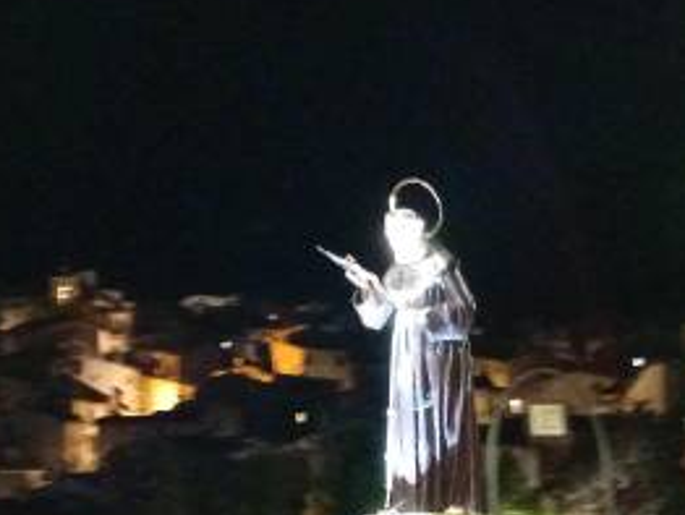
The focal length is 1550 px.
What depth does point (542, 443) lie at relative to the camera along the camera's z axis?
54.4 m

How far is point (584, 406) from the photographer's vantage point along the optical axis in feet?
190

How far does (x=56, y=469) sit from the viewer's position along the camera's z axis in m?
52.3

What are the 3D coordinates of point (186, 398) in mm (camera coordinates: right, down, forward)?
(-6660, 6040, 65946)

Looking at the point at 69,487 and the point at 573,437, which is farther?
the point at 573,437

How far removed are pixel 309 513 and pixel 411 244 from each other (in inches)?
1403

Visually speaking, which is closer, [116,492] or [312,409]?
[116,492]

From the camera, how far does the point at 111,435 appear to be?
5500 centimetres

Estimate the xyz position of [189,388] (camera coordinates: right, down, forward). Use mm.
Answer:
(-6734, 5752, 67849)

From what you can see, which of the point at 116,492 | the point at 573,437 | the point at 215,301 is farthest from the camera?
the point at 215,301

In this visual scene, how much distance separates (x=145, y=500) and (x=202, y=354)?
95.5 ft

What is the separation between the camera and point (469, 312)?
11.0 m

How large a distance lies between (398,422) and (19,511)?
3720 cm

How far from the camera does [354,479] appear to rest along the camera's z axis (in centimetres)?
4680

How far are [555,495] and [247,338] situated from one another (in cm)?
2940

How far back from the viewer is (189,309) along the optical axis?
256ft

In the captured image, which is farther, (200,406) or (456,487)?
(200,406)

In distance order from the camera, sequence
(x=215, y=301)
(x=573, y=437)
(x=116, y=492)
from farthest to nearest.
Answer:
(x=215, y=301) → (x=573, y=437) → (x=116, y=492)

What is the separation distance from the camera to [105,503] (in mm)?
42749

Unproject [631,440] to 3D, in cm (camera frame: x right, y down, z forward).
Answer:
(979, 620, 5219)

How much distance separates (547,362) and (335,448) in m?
17.6

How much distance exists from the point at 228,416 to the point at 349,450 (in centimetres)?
1205

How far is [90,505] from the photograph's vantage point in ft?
146
